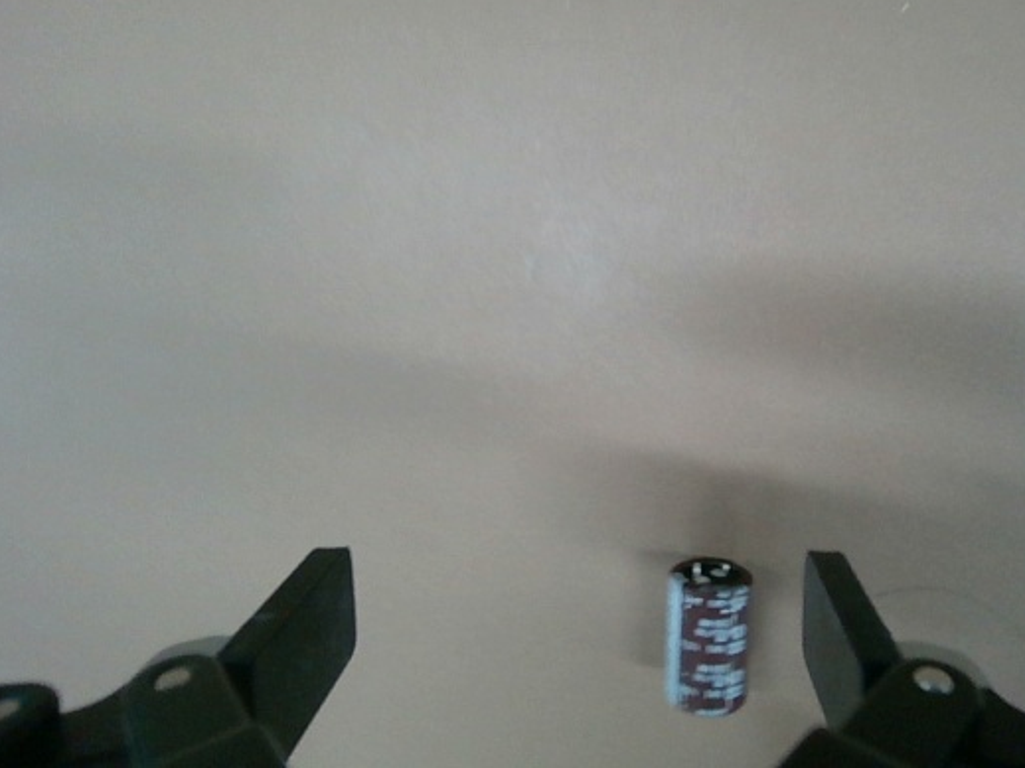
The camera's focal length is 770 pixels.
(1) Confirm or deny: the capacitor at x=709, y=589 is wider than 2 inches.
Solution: Nope.
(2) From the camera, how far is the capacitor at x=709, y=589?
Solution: About 10.4 inches.
